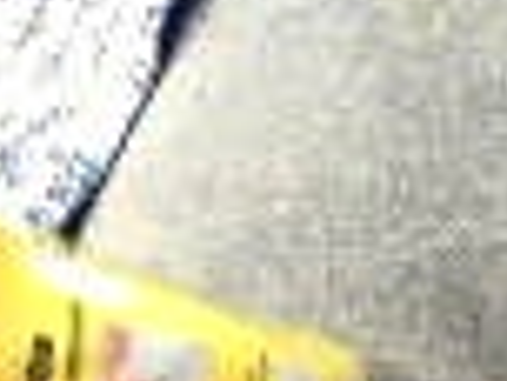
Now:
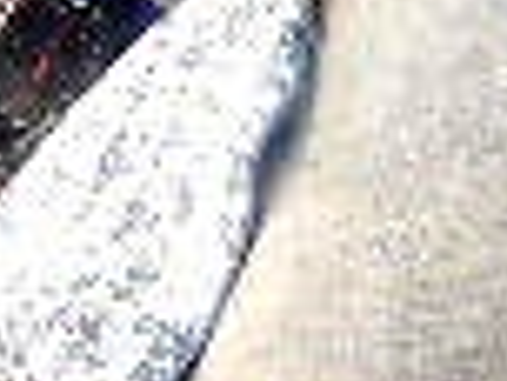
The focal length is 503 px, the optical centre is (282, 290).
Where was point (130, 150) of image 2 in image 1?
[52, 10]
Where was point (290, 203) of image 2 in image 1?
[193, 44]
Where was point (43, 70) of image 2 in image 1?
out of view
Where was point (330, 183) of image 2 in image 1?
[228, 29]
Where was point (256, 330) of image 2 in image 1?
[154, 151]
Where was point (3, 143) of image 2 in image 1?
out of view
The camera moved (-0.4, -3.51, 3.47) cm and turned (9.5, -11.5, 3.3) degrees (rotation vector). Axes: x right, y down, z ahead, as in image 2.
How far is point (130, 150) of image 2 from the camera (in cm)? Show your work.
In image 1: (52, 10)
Lens distortion: too large to triangulate
Depth by eye ≈ 26.0 cm
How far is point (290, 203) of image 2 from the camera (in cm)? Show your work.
In image 1: (193, 44)
Lens distortion: too large to triangulate
Depth by eye ≈ 18.7 cm
